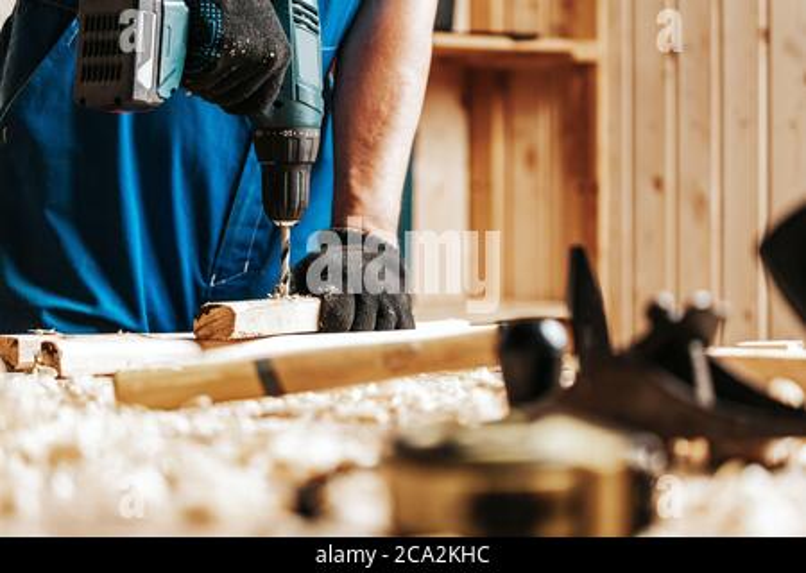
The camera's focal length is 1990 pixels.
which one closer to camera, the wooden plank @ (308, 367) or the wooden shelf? the wooden plank
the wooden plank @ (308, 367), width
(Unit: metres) approximately 0.04 m
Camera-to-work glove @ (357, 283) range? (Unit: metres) approximately 1.89 m
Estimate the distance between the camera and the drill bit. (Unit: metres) approximately 1.95 m
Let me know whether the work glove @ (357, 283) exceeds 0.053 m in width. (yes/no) yes
